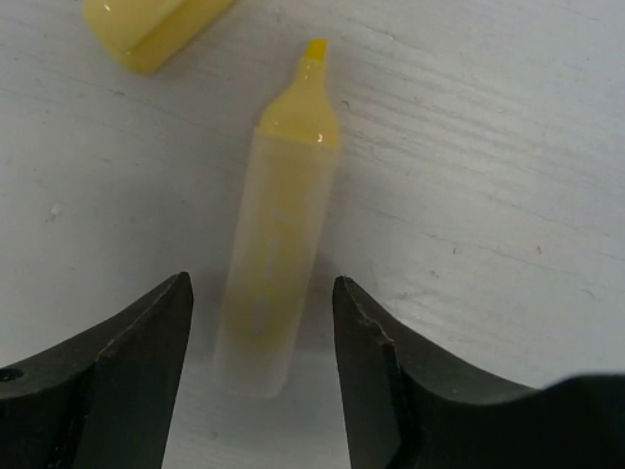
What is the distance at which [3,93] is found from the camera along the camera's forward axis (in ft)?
0.444

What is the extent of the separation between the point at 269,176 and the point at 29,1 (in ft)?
0.266

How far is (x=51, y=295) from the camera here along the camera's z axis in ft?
0.499

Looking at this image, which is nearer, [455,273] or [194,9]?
[194,9]

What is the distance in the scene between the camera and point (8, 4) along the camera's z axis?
13.0 cm

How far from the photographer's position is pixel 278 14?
133mm

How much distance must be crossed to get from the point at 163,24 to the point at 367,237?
81mm

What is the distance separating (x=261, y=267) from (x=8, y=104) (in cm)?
8.6

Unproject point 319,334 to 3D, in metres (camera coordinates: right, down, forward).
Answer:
(0.002, 0.032, 0.159)

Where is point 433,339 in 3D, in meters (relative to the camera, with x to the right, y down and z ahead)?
(0.038, 0.033, 0.160)

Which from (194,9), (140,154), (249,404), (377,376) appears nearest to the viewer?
(377,376)

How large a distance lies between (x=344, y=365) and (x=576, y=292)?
8.2 cm

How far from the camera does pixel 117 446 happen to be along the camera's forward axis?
0.266 ft

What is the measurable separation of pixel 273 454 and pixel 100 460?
10.6cm

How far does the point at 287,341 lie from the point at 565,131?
3.96 inches

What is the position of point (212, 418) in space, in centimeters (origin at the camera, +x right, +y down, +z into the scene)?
(-3.4, 6.2, 16.5)

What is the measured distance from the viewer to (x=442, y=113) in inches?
5.58

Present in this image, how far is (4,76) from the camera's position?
0.134 meters

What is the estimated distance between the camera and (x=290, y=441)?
0.553 ft

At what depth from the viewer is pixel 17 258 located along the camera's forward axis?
0.148 meters

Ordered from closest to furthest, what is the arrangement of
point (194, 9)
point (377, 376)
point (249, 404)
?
point (377, 376) → point (194, 9) → point (249, 404)

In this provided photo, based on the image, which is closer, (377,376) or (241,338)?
(377,376)

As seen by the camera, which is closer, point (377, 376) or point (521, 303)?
point (377, 376)
